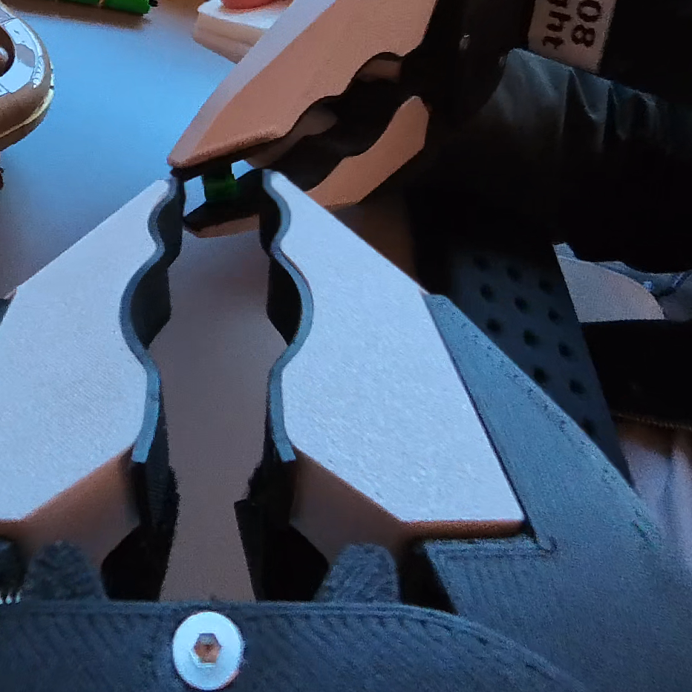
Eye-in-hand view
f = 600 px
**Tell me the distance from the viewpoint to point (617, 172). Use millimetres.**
384 millimetres.

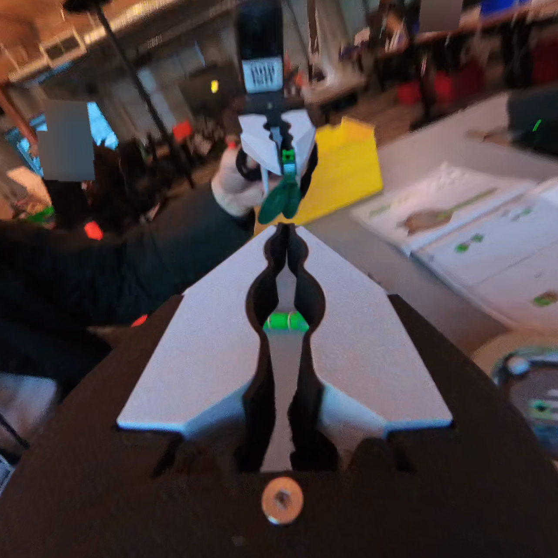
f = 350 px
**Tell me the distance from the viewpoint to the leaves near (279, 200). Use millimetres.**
255 millimetres.

